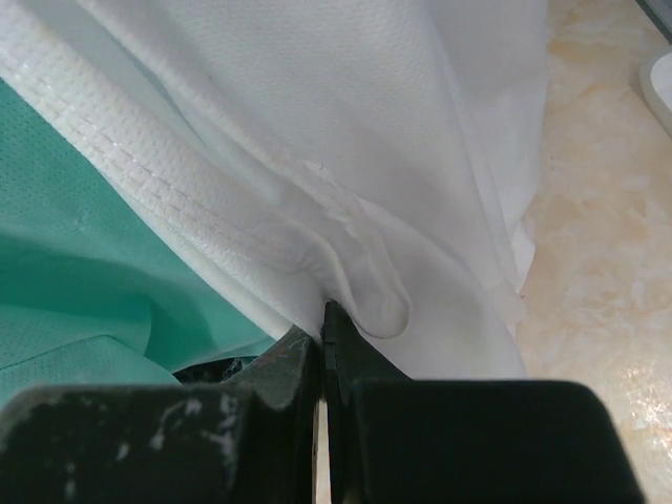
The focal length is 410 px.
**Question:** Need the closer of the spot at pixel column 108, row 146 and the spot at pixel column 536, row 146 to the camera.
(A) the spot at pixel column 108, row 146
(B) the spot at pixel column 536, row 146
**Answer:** (A) the spot at pixel column 108, row 146

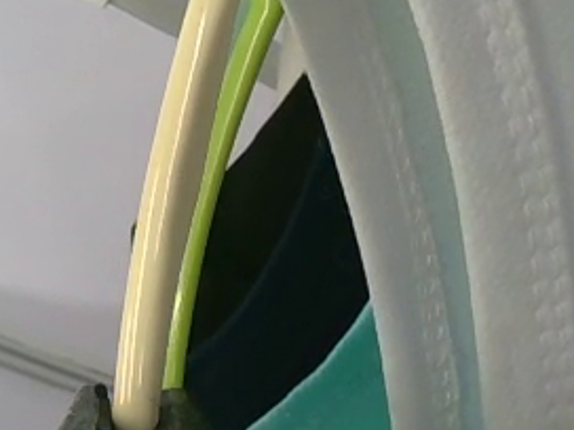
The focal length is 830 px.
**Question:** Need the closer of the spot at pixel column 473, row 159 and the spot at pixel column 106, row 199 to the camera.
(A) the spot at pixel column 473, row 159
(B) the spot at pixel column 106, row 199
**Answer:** (A) the spot at pixel column 473, row 159

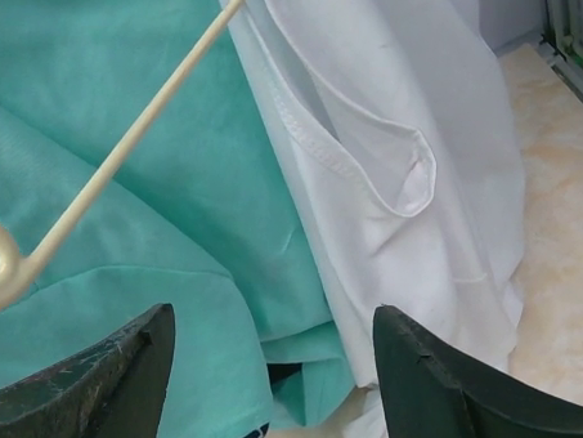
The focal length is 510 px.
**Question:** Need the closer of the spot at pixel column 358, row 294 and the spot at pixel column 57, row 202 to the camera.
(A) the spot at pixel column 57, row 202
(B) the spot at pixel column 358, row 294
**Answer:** (A) the spot at pixel column 57, row 202

